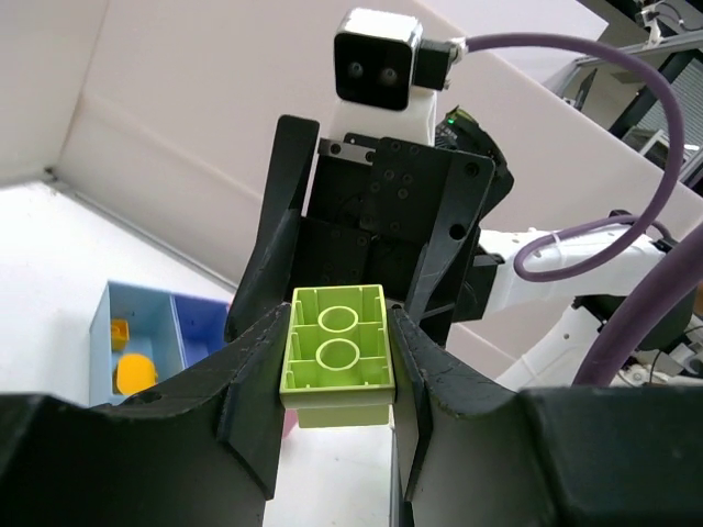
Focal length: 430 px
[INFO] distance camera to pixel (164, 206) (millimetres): 799
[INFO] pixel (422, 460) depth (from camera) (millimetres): 75
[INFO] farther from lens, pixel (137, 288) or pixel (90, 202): pixel (90, 202)
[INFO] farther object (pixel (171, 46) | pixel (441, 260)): pixel (171, 46)
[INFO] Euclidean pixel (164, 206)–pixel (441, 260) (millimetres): 730
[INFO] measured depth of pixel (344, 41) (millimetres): 214
